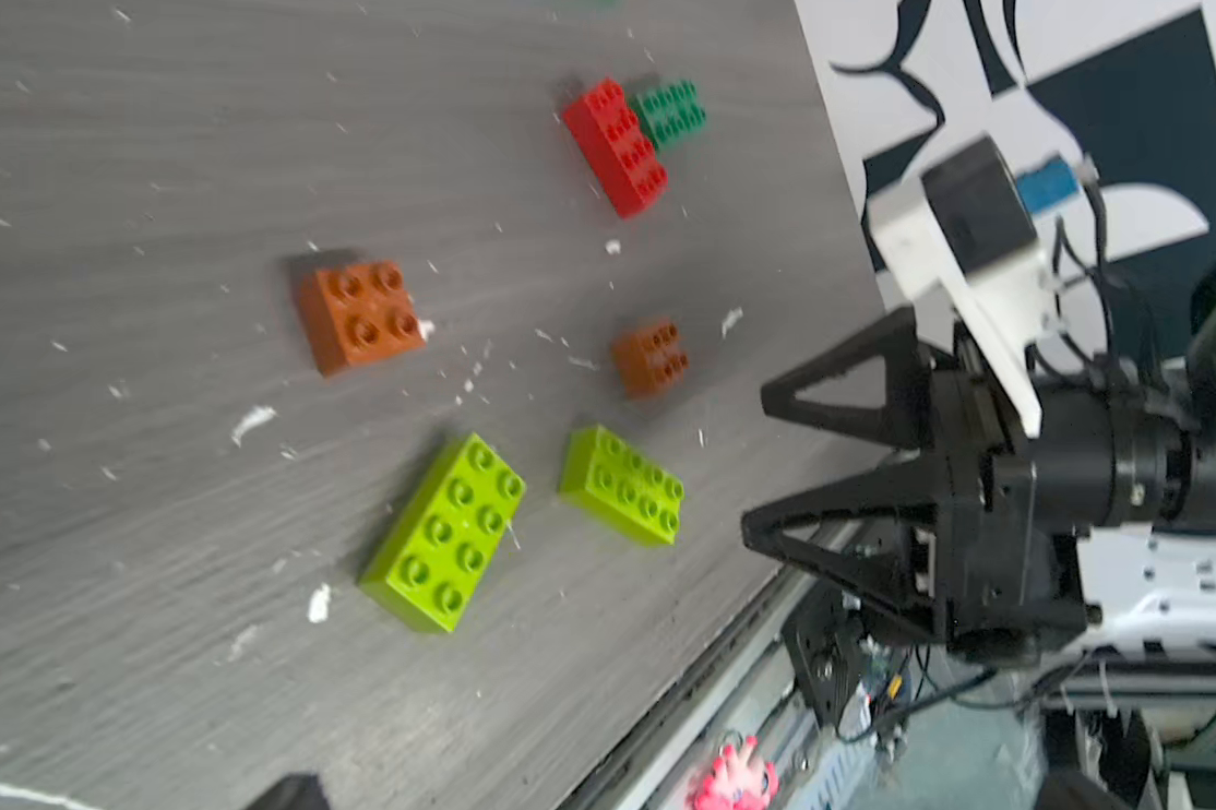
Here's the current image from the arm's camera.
Q1. Estimate the lime brick at (433, 559)'s real width, not how big it looks in the image.
a) 4 cm
b) 14 cm
c) 2 cm
d) 7 cm
A1. a)

Q2. Please report the distance between the lens and the orange-brown brick at (354, 300).
a) 25 cm
b) 43 cm
A2. a)

Q3. What is the longest dimension of the lime brick at (433, 559)? Roughly is fine.
A3. 7 cm

